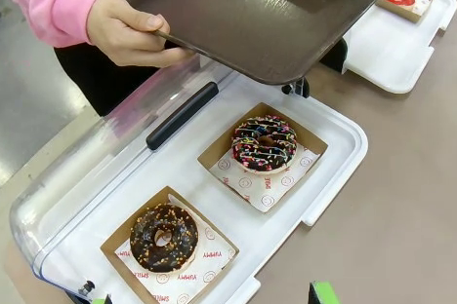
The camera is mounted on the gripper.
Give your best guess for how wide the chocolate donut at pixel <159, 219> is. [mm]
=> about 91 millimeters
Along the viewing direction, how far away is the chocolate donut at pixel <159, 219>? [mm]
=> about 468 millimeters
